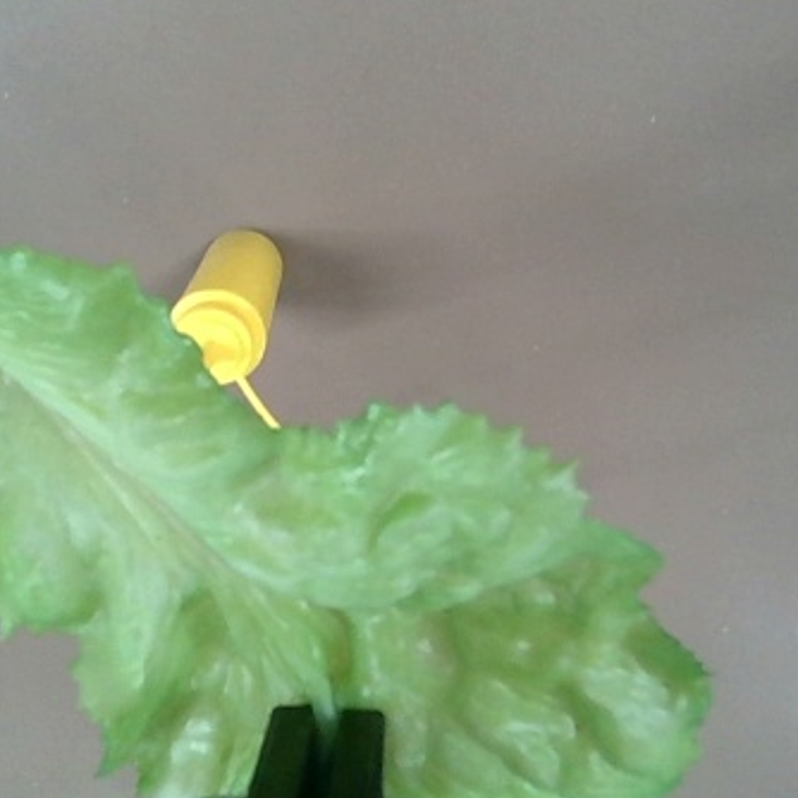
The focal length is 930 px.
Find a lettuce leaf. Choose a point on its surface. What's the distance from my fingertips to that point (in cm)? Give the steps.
Where the fingertips would meet: at (332, 765), depth: about 16.4 cm
Lettuce leaf: at (404, 562), depth: about 14.9 cm
Ahead = object depth - fingertip depth = 14.9 - 16.4 = -1.5 cm
Right of the fingertips: about 1.3 cm
Down from the fingertips: about -3.8 cm
Straight-line distance = sqrt(ahead^2 + right^2 + down^2) = sqrt((-1.5)^2 + 1.3^2 + (-3.8)^2) = 4.3 cm
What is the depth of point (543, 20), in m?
0.52
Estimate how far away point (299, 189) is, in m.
0.55
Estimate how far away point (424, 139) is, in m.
0.54
